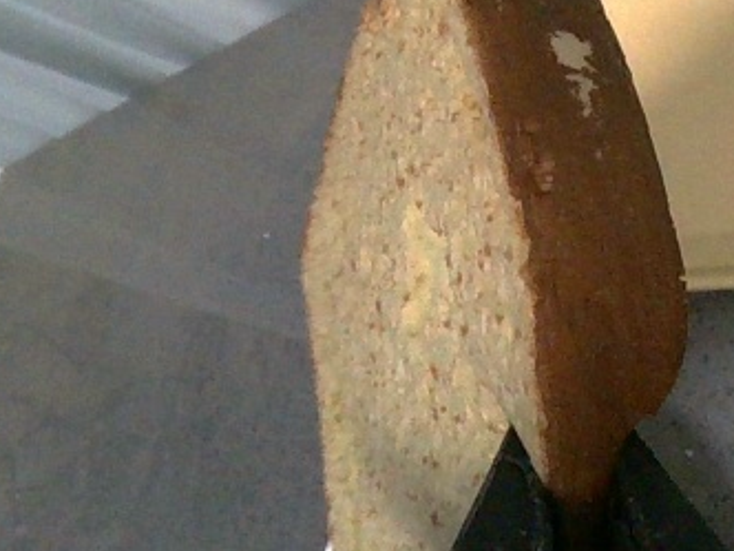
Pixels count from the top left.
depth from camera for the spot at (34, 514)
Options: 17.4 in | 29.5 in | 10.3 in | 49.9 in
29.5 in
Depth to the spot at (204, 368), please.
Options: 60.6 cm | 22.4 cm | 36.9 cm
60.6 cm
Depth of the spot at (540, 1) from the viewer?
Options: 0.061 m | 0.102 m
0.102 m
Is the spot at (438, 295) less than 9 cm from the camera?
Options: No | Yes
No
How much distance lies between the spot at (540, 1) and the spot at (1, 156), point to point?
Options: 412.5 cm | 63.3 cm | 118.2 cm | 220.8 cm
118.2 cm
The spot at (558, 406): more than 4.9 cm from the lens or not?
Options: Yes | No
Yes
